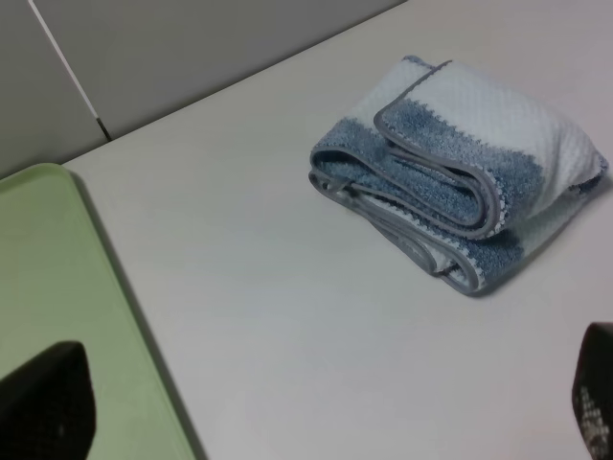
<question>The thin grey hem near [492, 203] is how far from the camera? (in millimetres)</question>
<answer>413 mm</answer>
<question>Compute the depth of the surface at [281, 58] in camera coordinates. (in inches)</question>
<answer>25 in</answer>
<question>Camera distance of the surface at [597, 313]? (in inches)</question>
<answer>18 in</answer>
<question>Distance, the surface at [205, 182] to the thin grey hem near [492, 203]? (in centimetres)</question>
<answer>27 cm</answer>
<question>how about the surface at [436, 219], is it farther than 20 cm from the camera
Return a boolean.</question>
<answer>true</answer>
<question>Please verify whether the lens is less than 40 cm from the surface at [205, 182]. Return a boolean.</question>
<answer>false</answer>
